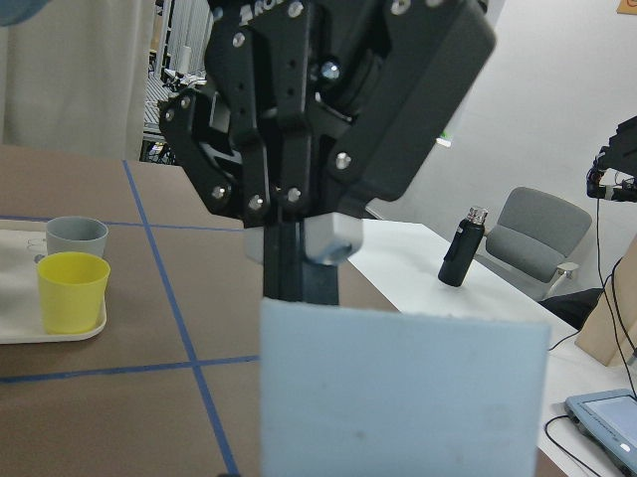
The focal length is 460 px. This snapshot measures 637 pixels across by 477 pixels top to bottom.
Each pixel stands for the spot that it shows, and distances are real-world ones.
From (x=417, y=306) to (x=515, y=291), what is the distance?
0.448m

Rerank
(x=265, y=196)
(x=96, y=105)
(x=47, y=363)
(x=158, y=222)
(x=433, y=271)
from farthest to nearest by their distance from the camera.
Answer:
(x=96, y=105) > (x=433, y=271) > (x=158, y=222) > (x=47, y=363) > (x=265, y=196)

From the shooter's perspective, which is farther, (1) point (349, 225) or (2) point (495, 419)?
(1) point (349, 225)

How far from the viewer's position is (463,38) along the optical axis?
0.142 metres

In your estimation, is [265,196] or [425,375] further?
[265,196]

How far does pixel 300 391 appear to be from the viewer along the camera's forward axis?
11.1 centimetres

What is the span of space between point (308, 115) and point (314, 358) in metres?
0.086

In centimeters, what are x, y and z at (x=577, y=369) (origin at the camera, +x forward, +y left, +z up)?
(105.5, -59.3, -30.4)

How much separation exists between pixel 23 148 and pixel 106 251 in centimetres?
52.2

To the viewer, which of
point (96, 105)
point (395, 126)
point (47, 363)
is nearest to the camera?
point (395, 126)

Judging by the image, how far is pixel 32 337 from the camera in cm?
52.4

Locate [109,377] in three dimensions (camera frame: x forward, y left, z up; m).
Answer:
(0.515, 0.235, -0.157)

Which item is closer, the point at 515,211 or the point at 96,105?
the point at 96,105

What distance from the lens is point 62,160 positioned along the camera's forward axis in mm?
1078

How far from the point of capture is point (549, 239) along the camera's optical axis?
8.129 ft

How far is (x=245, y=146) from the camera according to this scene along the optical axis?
0.579 ft

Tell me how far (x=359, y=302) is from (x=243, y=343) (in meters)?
0.272

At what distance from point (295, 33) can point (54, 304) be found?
48.9cm

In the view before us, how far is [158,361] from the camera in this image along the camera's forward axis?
55.9 cm

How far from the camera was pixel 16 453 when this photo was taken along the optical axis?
1.322 ft

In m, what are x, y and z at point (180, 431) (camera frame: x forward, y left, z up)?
(0.474, 0.143, -0.201)

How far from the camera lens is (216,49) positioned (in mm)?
186

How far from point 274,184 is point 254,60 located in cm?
4.8
